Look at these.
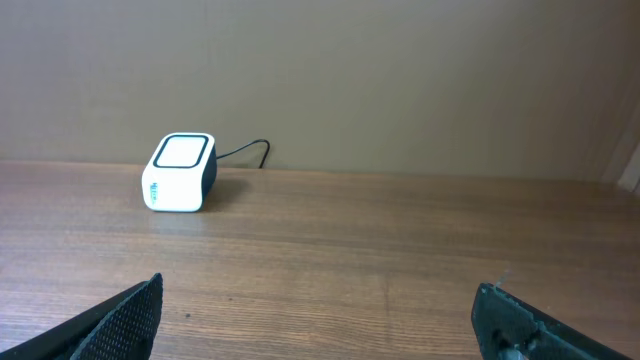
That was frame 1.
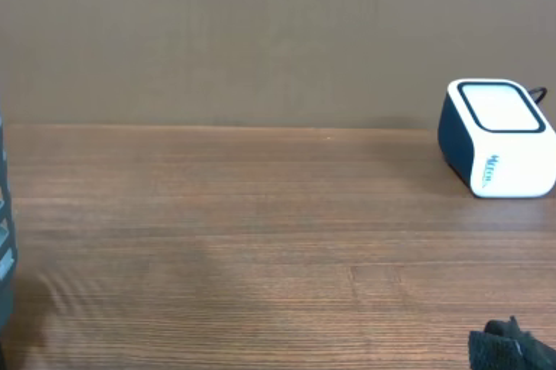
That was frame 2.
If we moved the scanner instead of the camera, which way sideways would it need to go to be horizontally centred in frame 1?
right
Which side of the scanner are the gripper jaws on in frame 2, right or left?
left
